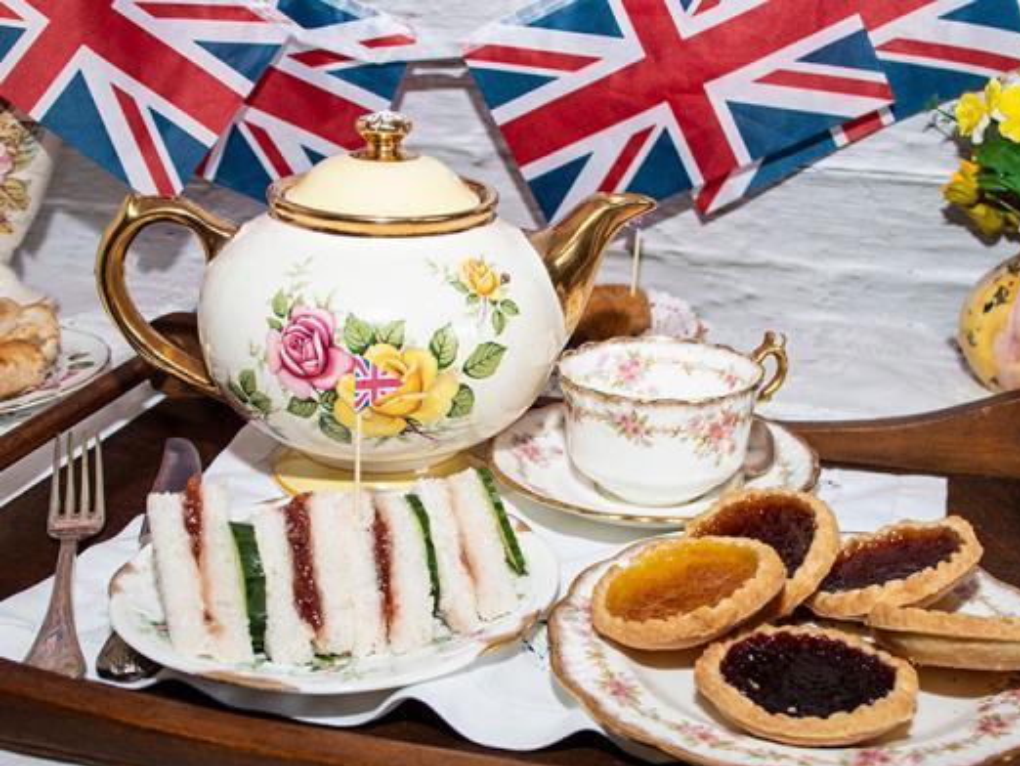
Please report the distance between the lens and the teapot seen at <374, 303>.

approx. 0.838 metres

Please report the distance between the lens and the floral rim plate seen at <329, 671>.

approx. 0.745 metres

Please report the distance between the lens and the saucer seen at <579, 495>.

approx. 0.900 metres

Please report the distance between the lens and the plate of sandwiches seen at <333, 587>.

approx. 0.770 metres

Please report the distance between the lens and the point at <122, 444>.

approx. 0.968 metres

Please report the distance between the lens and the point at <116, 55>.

approx. 1.130 metres

